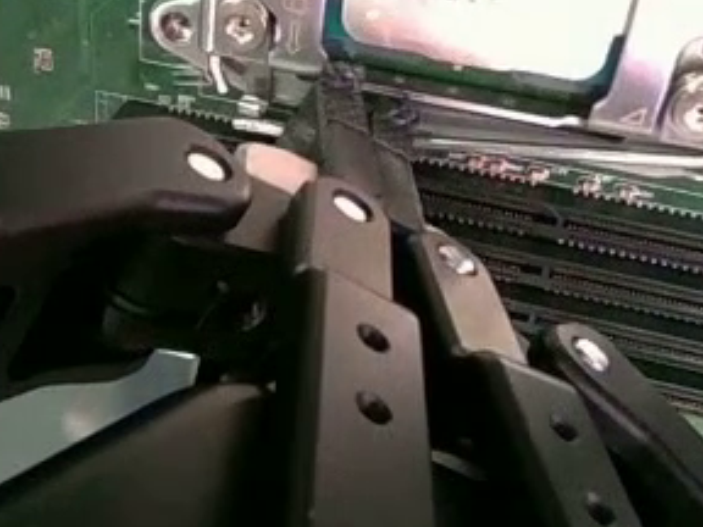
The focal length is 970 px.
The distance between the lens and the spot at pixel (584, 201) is 160 millimeters.
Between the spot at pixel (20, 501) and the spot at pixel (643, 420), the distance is 71 millimeters.
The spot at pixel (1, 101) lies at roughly 173 millimeters from the camera.
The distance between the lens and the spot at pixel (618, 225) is 160 millimeters.
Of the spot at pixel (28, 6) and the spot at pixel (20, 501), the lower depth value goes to the spot at pixel (20, 501).
